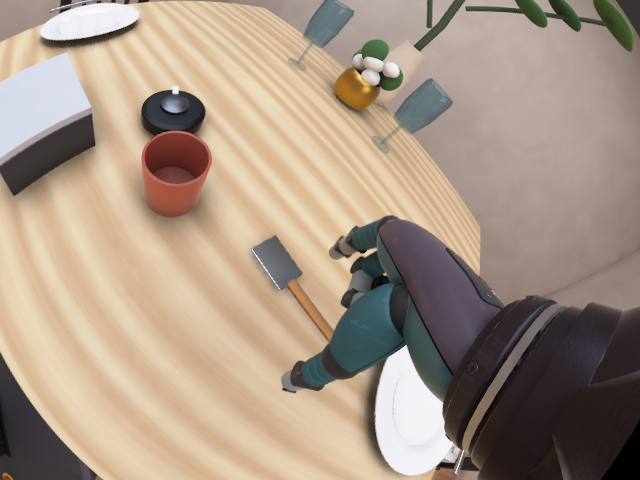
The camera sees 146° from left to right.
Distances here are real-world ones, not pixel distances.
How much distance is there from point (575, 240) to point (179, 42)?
2765 mm

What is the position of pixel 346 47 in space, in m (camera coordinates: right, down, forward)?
(0.216, -1.570, 1.616)

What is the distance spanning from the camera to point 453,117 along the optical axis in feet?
5.081

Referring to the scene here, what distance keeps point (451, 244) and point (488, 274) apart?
2.058m

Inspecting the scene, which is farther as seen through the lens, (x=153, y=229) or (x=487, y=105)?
(x=487, y=105)

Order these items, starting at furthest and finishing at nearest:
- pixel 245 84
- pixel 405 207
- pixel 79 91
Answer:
pixel 405 207 > pixel 245 84 > pixel 79 91

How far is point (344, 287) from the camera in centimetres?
31.6

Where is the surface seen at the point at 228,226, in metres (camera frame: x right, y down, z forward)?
(-0.100, -0.015, 0.261)

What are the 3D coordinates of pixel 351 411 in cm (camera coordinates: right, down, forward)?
(3.7, 20.0, 24.3)

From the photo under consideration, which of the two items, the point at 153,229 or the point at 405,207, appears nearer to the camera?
the point at 153,229

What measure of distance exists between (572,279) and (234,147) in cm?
289.2

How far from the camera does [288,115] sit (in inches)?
16.10

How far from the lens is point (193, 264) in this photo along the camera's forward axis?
222 mm

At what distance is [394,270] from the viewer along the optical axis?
105 mm

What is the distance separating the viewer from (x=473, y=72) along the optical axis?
1.266 metres

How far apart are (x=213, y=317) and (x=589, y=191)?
8.116 ft

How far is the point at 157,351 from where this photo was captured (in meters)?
0.170

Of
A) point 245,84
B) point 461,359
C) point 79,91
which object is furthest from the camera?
point 245,84

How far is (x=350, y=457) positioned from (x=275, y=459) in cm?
9.5

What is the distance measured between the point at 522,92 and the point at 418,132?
921 mm

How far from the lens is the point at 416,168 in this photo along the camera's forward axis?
2.061 ft

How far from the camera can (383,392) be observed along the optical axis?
0.846ft

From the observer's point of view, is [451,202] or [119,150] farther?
[451,202]
